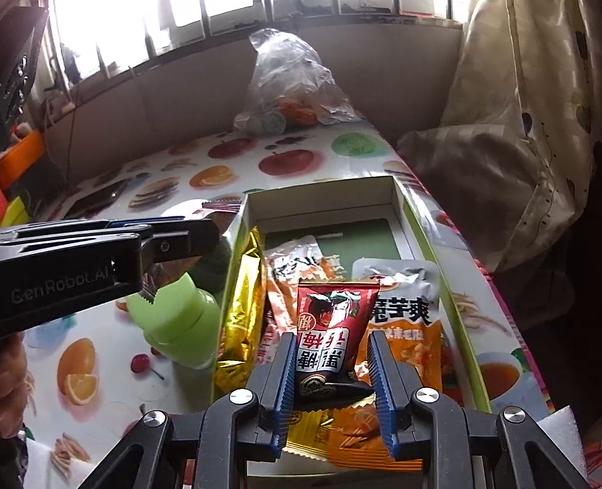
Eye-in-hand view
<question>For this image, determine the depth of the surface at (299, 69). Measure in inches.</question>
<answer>approx. 16.4in</answer>
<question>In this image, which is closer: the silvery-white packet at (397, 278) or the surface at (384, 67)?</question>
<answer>the silvery-white packet at (397, 278)</answer>
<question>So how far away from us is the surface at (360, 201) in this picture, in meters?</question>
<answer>approx. 0.287m</answer>
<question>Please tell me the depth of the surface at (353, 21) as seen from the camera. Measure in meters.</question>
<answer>approx. 0.489m</answer>
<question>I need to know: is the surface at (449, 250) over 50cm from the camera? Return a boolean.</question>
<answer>false</answer>
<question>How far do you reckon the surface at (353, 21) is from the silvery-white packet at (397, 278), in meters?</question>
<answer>approx. 0.602m</answer>
